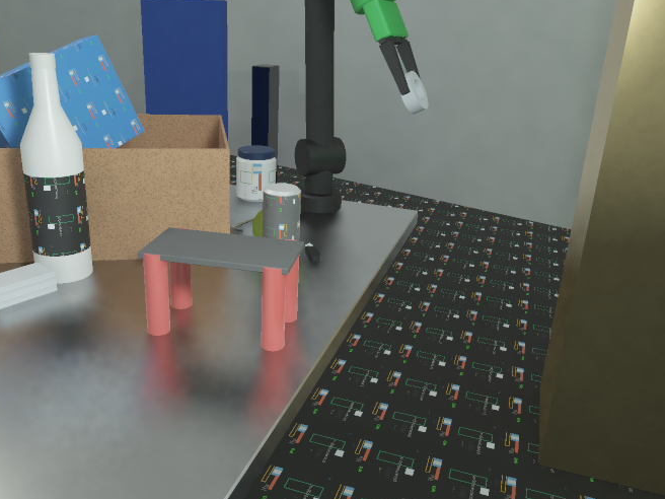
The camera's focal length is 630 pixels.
The real-world distance between the point at column 76, row 418 and the block at column 17, row 285 is approximately 28.0 cm.
The real-world distance between the point at column 8, row 80 and the jar at column 254, row 171 is approximately 47.6 cm.
Checking the bottle at column 55, row 180 against the jar at column 254, row 171, the farther from the camera turns out to be the jar.
